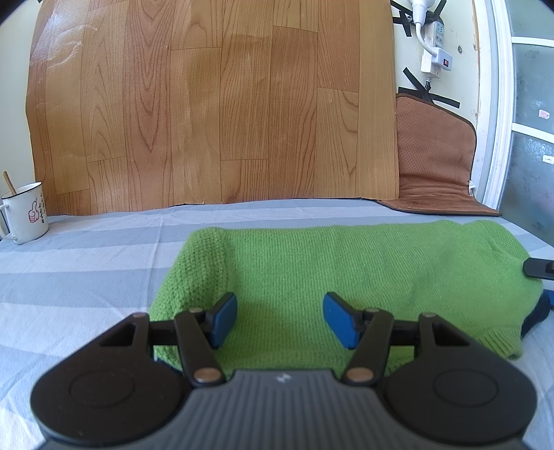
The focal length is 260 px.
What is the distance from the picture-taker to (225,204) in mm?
444

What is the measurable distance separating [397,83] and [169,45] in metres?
0.447

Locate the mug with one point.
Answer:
(25,213)

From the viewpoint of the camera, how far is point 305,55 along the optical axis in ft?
1.224

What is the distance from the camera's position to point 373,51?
384 mm

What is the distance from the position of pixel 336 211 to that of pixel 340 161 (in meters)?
0.115

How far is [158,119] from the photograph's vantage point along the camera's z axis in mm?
360

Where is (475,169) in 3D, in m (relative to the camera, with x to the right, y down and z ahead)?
(0.560, -0.196, 0.577)

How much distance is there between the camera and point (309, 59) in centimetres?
37.7

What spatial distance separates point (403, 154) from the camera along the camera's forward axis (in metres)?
0.483

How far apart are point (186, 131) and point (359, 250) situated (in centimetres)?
34.7

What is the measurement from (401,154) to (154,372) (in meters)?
0.551

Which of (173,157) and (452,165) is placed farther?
(452,165)

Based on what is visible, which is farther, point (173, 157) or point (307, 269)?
point (173, 157)

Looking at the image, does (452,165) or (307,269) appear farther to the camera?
(452,165)

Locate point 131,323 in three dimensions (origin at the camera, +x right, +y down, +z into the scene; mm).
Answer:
(-58, 33, 82)

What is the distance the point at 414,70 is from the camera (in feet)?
1.396

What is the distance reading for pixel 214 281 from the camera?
0.493ft
